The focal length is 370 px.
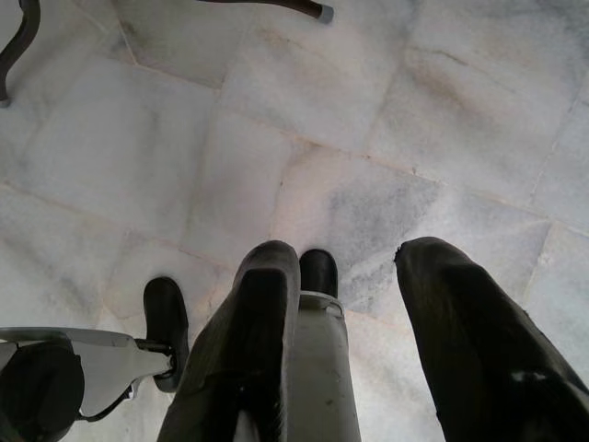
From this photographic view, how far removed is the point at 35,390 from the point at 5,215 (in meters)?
0.56

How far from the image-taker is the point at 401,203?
2.072 ft

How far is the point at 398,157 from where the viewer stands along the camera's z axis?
2.082 feet

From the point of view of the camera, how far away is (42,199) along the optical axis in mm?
705

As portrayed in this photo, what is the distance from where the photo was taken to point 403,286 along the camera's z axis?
100 millimetres

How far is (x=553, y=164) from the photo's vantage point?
0.61 meters

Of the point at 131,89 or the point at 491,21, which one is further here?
the point at 131,89

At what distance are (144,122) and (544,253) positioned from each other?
73.2 cm

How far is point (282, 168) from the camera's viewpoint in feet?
2.15

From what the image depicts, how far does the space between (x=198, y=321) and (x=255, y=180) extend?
270 mm

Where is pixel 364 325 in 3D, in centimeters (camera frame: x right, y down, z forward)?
(12.0, 18.4, 63.3)

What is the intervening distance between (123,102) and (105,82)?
0.06 meters

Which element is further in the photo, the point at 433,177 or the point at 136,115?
the point at 136,115

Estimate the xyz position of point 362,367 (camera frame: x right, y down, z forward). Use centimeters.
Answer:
(11.5, 25.5, 63.1)

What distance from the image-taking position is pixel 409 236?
0.63 meters

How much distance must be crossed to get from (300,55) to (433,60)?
228 mm

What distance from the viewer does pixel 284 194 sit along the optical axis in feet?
2.14

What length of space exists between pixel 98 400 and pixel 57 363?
8.8cm

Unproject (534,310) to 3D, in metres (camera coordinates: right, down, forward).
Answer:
(0.395, 0.153, 0.609)

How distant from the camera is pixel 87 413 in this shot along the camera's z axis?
37.1cm
